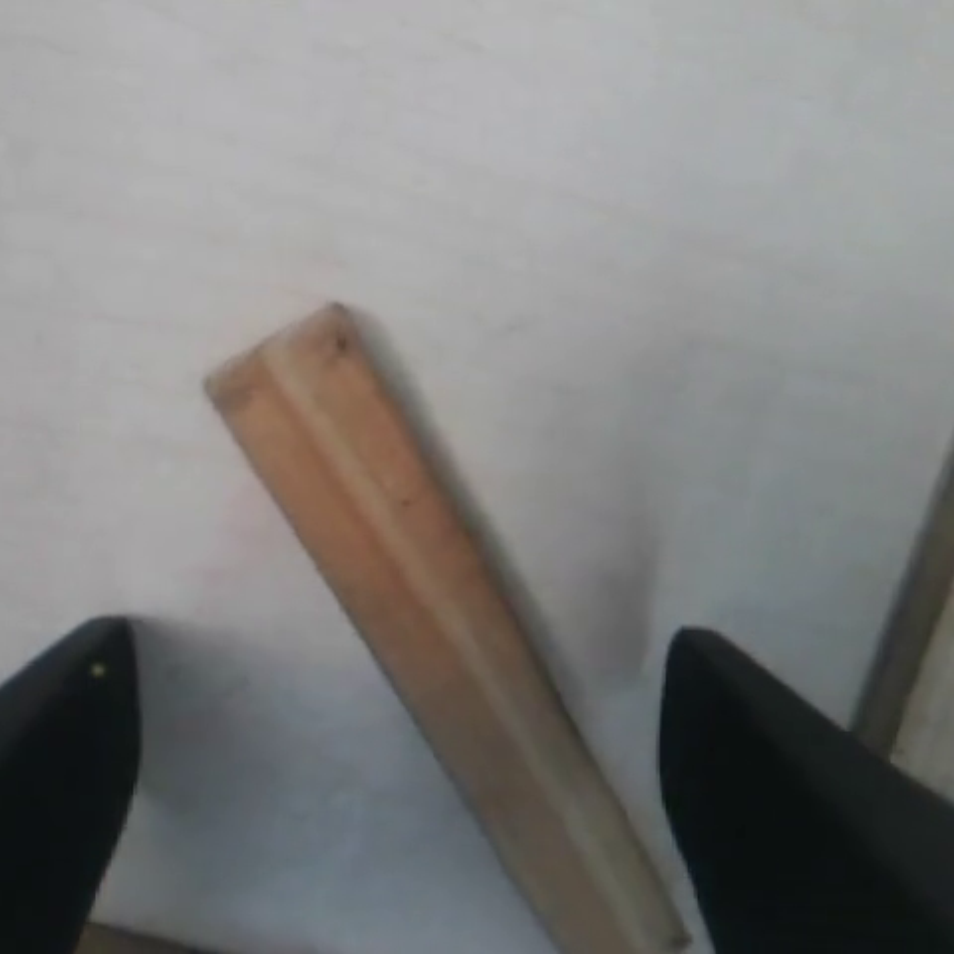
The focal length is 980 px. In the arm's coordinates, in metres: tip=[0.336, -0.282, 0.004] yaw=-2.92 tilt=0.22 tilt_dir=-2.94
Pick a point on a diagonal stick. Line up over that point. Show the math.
Diagonal stick: pixel (428, 619)
Going straight down, the gripper lands at: (397, 667)
Gap right in the picture: about 0.003 m
Gap up in the picture: about 0.006 m
Picture right, in the arm's axes = (cos(yaw), sin(yaw)) = (cos(-2.92), sin(-2.92)) = (-0.976, -0.220)
Picture up, in the arm's axes = (-sin(yaw), cos(yaw)) = (0.220, -0.976)
Move = gap right * picture right + gap up * picture up = 0.003 * (-0.976, -0.220) + 0.006 * (0.220, -0.976) = (-0.002, -0.007) m
Goal = tip + move = (0.336, -0.282) + (-0.002, -0.007) = (0.334, -0.289) m
Distance to move = sqrt((-0.002)^2 + (-0.007)^2) = 0.007 m
Already lined up (within 0.02 m)? 0.007 < 0.02, so yes
